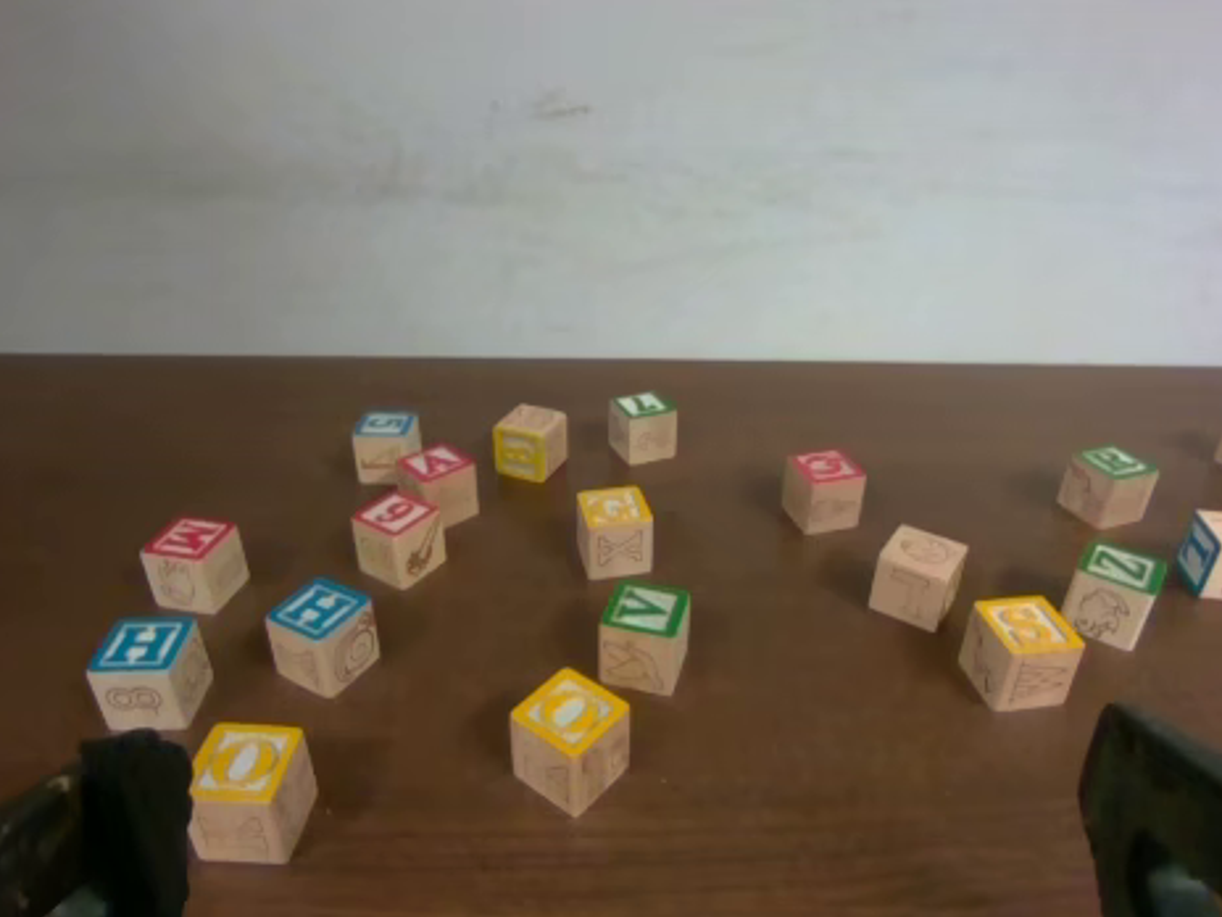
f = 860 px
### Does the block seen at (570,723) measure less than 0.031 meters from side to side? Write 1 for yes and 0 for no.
0

